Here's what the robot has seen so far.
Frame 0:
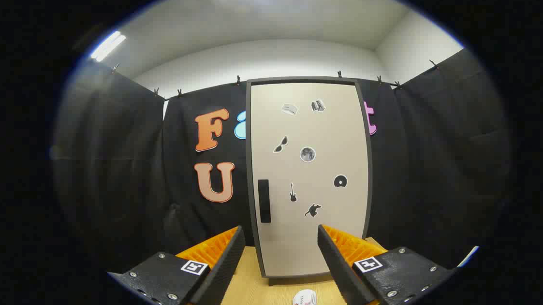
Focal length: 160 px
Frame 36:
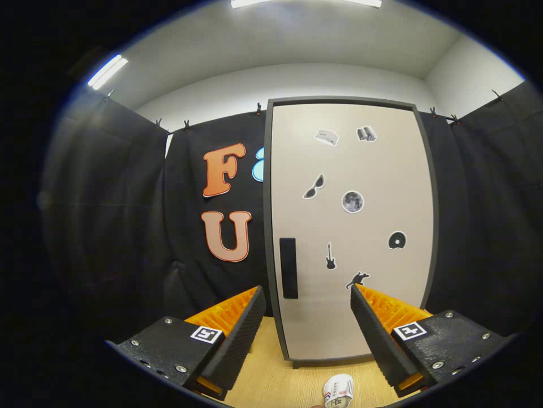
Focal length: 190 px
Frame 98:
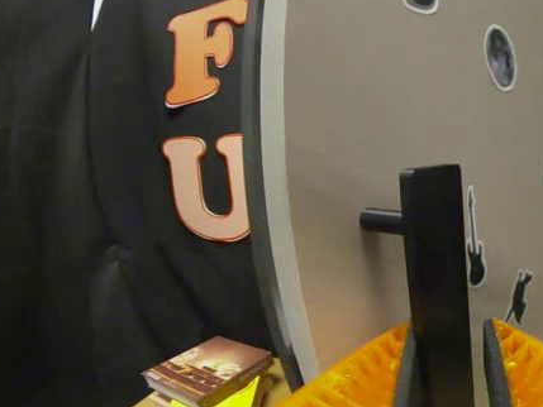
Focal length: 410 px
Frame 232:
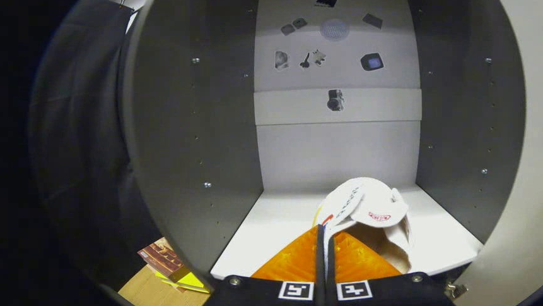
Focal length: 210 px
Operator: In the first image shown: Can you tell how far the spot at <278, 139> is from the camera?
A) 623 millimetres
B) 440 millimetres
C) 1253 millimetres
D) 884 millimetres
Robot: B) 440 millimetres
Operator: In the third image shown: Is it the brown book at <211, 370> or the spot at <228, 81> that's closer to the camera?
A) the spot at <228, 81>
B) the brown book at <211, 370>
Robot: B) the brown book at <211, 370>
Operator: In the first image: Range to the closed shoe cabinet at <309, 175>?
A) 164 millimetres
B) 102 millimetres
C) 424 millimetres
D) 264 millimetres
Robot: C) 424 millimetres
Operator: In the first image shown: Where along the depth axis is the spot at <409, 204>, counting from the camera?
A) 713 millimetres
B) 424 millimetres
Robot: A) 713 millimetres
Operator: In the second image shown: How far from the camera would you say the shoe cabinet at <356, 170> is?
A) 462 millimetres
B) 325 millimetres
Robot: B) 325 millimetres
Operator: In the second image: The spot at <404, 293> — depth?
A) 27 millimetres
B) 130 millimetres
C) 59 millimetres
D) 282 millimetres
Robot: D) 282 millimetres
